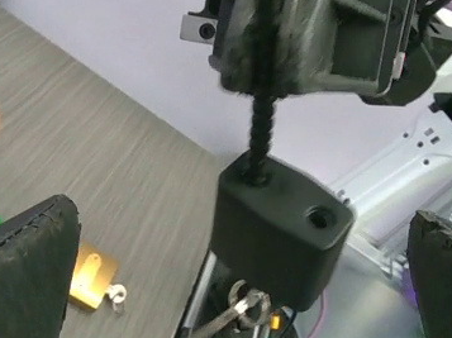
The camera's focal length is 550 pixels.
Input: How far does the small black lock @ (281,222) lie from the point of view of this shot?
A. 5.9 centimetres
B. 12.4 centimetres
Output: B
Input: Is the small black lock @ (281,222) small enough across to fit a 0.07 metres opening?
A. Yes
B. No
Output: A
